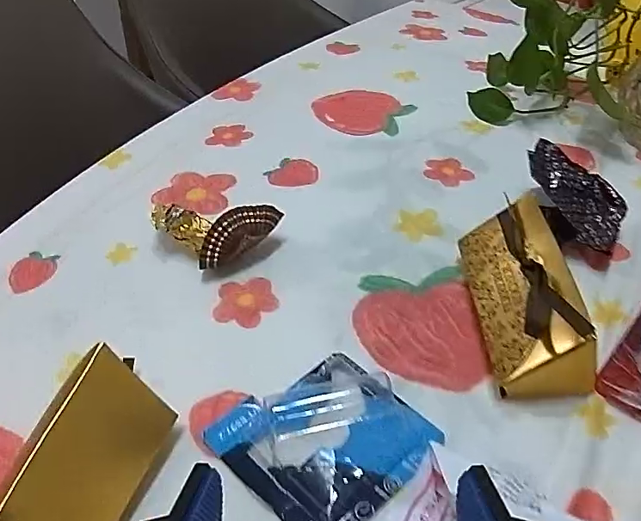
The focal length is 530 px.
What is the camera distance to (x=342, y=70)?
48.0 cm

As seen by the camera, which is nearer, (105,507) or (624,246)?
(105,507)

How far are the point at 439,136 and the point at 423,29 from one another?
10.19 inches

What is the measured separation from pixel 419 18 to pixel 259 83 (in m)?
0.278

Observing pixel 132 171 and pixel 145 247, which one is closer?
pixel 145 247

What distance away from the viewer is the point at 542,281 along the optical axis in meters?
0.223

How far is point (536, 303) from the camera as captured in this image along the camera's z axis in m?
0.218

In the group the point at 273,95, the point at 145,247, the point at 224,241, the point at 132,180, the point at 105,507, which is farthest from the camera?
the point at 273,95

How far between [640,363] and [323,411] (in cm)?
14.8

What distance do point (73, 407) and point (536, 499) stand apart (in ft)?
0.541

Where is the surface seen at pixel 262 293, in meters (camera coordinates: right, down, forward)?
(-0.030, 0.017, 0.276)

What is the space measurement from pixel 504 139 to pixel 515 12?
416 millimetres

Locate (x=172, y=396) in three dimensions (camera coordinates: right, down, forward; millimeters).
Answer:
(-68, 61, 231)

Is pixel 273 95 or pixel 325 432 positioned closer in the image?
pixel 325 432

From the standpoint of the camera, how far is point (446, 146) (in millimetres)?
384

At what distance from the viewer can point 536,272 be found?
0.747ft

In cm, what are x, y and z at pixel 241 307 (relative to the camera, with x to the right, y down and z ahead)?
(-4.1, 2.4, 27.0)

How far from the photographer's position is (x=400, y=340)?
254 millimetres

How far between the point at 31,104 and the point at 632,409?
0.809 metres

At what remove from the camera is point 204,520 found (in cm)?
9.9

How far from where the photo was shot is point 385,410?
223 millimetres

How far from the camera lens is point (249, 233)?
27.8cm

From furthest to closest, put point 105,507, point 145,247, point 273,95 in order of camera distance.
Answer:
point 273,95, point 145,247, point 105,507
